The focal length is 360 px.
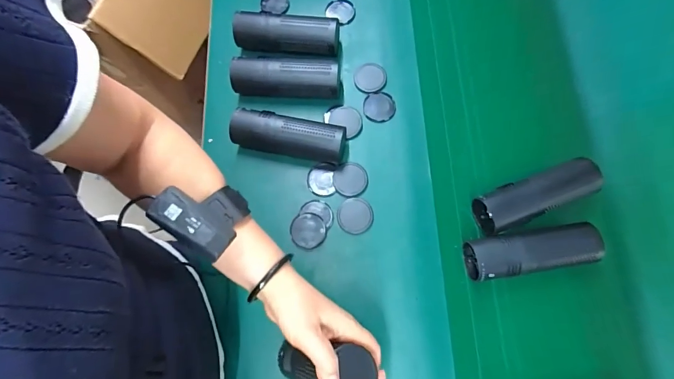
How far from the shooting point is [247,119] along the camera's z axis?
519 millimetres

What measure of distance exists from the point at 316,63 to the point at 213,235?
346mm

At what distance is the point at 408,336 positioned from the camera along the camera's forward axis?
19.81 inches

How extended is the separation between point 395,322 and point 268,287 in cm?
24.4

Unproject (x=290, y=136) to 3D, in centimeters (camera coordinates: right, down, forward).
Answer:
(-6.6, -7.5, 51.2)

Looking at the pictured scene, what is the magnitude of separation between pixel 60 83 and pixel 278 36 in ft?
1.33

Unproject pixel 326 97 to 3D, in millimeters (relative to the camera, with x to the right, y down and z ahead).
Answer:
(-17, -144, 569)

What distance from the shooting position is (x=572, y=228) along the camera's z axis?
479mm

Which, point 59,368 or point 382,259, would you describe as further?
point 382,259

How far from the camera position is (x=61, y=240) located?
0.17 m

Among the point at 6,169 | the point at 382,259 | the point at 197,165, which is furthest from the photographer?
the point at 382,259

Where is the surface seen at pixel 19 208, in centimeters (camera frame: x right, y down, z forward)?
(-13.8, 0.8, 15.8)

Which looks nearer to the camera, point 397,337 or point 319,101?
point 397,337

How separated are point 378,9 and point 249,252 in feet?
1.59

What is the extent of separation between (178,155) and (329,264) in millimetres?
270

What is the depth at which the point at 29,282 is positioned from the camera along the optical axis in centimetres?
15.6

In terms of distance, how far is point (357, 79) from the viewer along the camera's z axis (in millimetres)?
591

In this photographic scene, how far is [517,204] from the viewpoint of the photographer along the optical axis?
1.596 ft

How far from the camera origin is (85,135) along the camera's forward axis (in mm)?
288

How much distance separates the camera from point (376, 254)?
521 millimetres

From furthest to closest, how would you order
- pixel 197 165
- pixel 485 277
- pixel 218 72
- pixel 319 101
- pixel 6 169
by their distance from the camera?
pixel 218 72 > pixel 319 101 > pixel 485 277 > pixel 197 165 > pixel 6 169

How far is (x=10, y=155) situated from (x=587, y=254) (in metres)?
0.57

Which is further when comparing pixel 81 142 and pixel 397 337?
pixel 397 337
